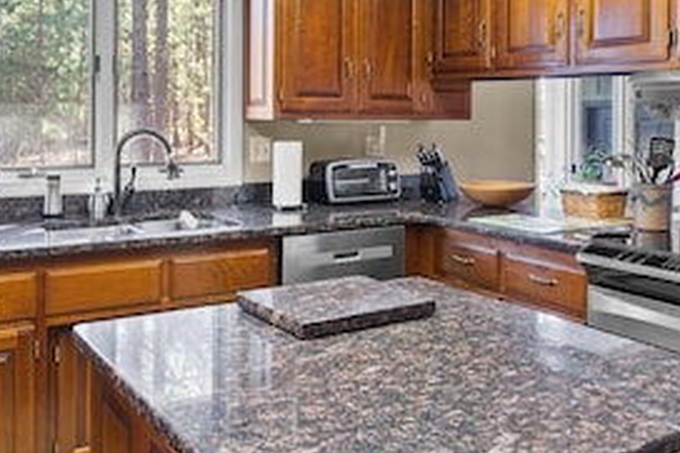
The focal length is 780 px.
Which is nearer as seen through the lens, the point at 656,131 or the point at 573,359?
the point at 573,359

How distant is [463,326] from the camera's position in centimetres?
173

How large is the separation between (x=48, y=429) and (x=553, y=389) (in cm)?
192

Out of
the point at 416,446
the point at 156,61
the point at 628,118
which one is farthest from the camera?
the point at 628,118

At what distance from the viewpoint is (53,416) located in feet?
8.89

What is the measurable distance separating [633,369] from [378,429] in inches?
21.9

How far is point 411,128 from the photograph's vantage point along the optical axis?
4.24 meters

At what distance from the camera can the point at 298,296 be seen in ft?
6.02

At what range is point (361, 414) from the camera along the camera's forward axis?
1.25m

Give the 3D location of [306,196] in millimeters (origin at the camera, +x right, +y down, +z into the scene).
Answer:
(-173, -159, 3864)

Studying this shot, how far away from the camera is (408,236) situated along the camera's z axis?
3557 millimetres

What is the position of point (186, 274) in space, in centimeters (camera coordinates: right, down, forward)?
(-58, 17, 293)

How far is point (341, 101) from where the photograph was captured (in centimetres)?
366

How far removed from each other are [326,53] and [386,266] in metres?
1.01

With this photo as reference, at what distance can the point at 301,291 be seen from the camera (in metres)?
1.89

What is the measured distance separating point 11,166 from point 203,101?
94cm

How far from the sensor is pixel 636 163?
318 cm

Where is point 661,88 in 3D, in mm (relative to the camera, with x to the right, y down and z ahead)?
(1161, -511, 2886)

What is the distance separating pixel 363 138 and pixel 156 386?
2.92m

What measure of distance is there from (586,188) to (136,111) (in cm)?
200

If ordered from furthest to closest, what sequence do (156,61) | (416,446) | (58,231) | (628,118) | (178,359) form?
(628,118)
(156,61)
(58,231)
(178,359)
(416,446)

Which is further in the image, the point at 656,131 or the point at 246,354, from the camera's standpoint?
the point at 656,131

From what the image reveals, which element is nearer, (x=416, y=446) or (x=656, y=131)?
(x=416, y=446)
